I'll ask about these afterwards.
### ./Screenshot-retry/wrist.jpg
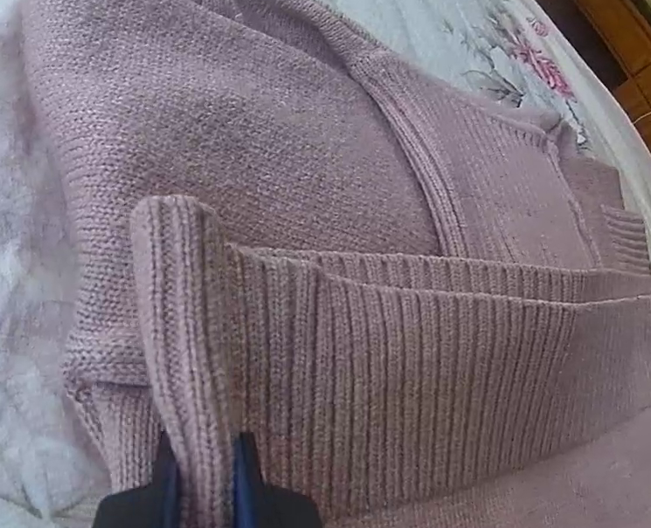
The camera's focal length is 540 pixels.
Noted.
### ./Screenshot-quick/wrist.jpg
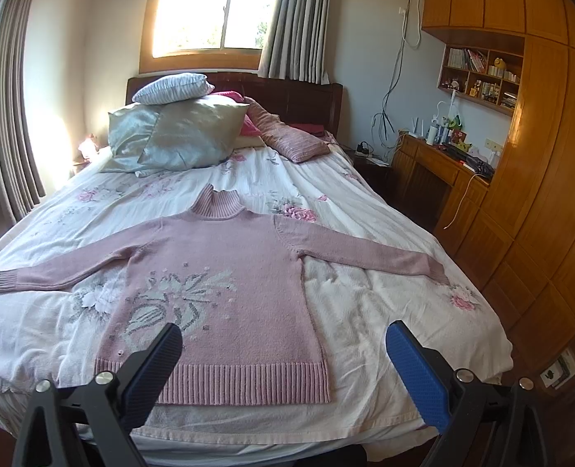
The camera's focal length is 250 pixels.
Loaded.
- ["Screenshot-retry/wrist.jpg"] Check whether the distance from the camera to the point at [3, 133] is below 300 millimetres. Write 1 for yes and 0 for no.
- 1
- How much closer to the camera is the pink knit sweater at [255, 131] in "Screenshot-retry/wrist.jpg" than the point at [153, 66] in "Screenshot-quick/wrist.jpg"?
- 1338 millimetres.
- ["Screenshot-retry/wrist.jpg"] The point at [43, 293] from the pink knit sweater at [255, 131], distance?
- 90 millimetres.
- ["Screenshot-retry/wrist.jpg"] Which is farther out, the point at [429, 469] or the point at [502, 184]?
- The point at [502, 184].
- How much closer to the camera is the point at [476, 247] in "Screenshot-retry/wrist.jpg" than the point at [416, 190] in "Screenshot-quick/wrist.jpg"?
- 1996 millimetres.
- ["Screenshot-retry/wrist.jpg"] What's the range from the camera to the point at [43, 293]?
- 123 millimetres.
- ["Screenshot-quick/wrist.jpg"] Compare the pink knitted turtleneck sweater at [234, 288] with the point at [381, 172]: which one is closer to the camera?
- The pink knitted turtleneck sweater at [234, 288].
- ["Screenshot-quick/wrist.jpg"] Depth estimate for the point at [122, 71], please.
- 1455 millimetres.
